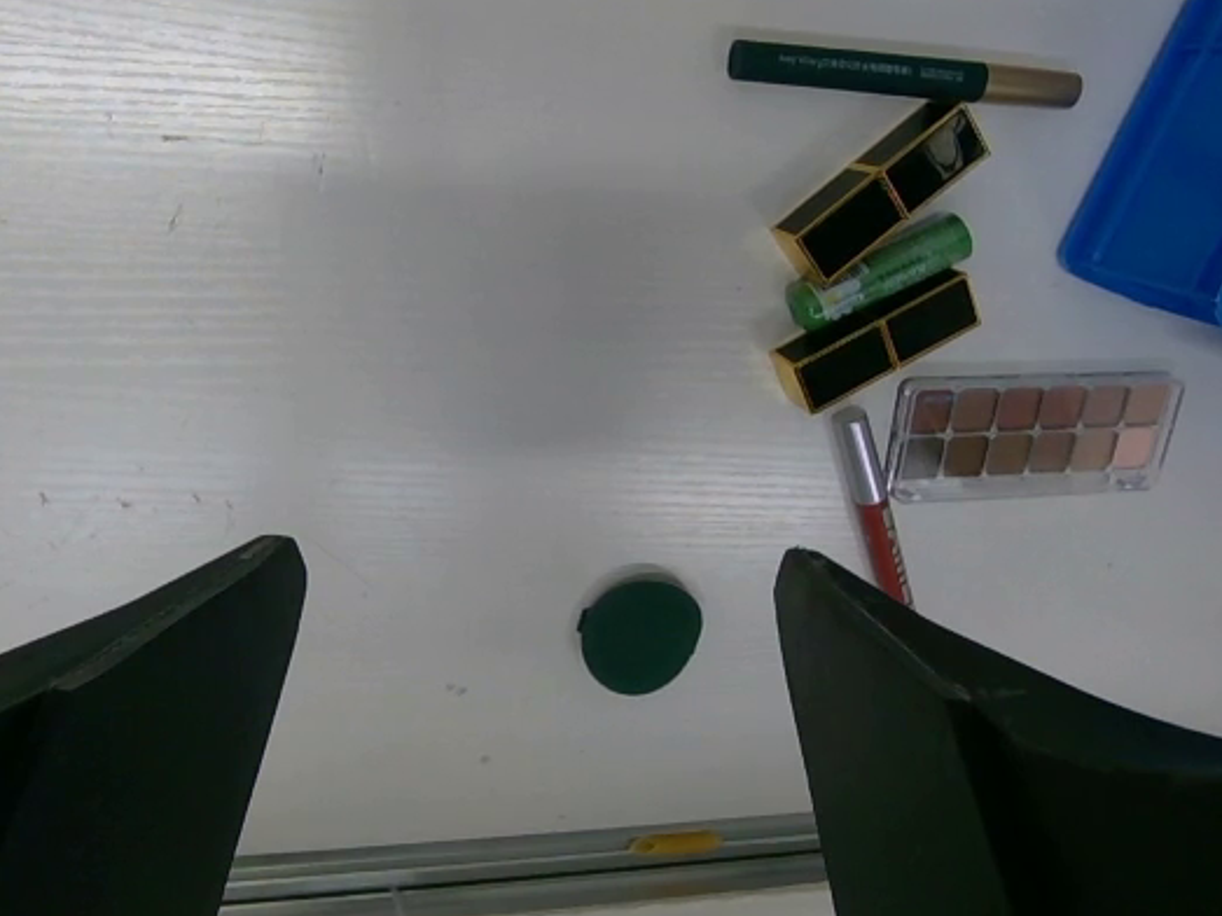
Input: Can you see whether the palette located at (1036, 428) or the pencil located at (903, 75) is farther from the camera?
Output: the palette
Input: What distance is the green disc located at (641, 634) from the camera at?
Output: 0.385 meters
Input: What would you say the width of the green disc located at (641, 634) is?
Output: 0.055 meters
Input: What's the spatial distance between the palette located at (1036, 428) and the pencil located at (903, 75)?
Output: 0.162 meters
